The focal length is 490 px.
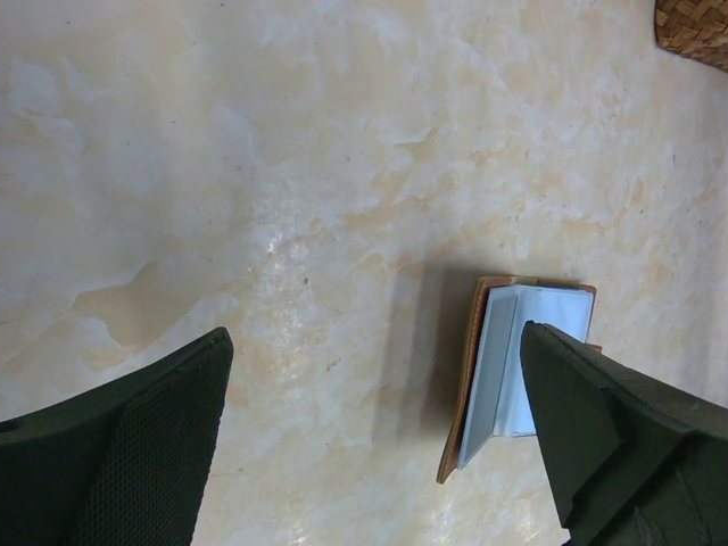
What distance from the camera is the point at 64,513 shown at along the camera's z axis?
0.069 metres

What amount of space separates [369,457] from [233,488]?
73 millimetres

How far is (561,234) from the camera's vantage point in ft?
1.053

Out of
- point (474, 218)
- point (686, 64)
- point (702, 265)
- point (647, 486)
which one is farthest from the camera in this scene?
point (702, 265)

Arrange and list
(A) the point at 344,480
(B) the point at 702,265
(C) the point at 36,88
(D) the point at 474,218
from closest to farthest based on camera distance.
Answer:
1. (C) the point at 36,88
2. (A) the point at 344,480
3. (D) the point at 474,218
4. (B) the point at 702,265

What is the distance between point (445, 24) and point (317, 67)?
0.078 metres

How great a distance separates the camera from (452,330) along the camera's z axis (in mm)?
280

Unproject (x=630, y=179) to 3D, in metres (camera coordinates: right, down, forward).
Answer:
(0.199, -0.070, 0.356)

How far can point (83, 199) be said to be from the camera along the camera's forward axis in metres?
0.173

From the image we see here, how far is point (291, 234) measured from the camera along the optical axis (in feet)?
0.712

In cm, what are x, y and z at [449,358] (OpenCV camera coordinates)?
(5.0, 5.0, 28.2)

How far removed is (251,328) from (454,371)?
129 millimetres

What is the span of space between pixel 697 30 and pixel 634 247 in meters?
0.156

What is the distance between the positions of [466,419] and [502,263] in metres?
0.095

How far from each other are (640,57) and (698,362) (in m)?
0.312

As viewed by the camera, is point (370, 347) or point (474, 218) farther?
point (474, 218)

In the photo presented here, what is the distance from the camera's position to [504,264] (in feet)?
0.969

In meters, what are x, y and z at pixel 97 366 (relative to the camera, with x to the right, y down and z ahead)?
(-0.098, 0.034, 0.183)

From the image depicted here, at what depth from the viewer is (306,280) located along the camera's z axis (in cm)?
22.4

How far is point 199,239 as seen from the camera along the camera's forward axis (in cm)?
19.6

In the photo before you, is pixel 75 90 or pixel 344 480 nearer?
pixel 75 90

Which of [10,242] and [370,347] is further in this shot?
[370,347]

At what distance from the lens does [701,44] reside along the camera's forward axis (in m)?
0.335
